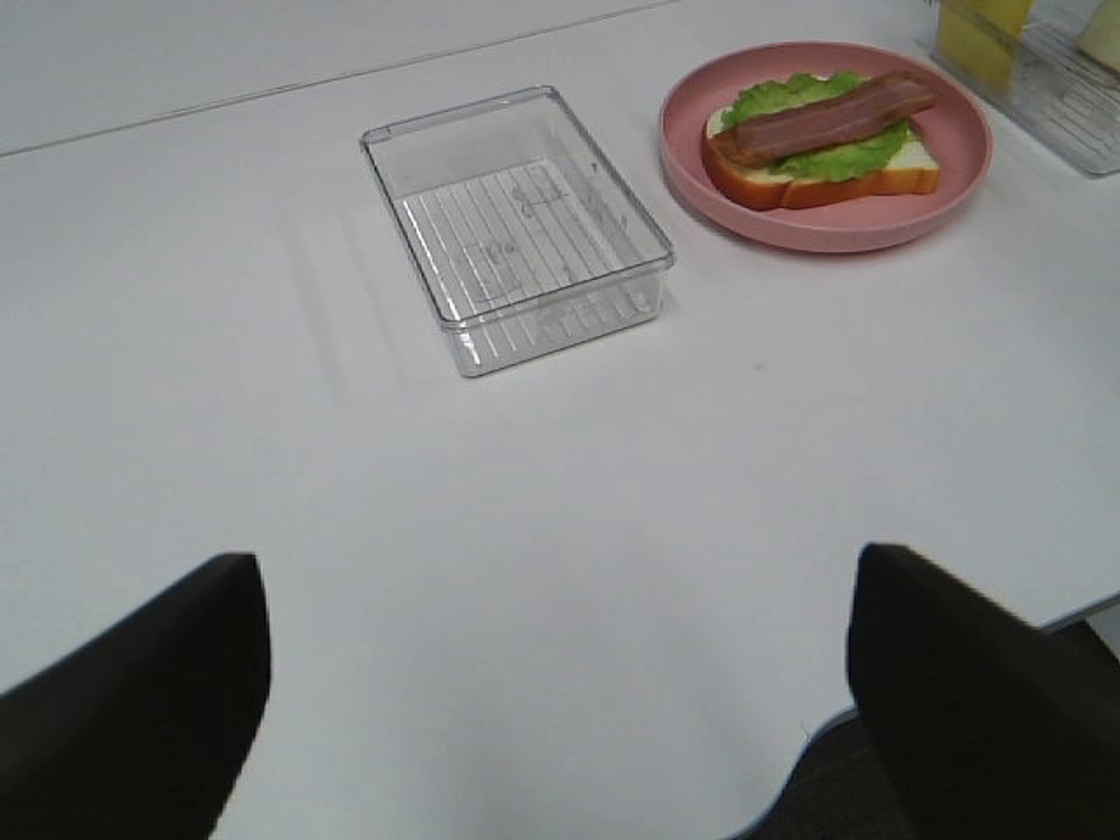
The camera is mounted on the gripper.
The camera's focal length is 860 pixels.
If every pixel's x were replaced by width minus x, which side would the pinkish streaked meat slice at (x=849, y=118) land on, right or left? Left
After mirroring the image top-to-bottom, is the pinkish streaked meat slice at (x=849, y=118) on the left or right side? Right
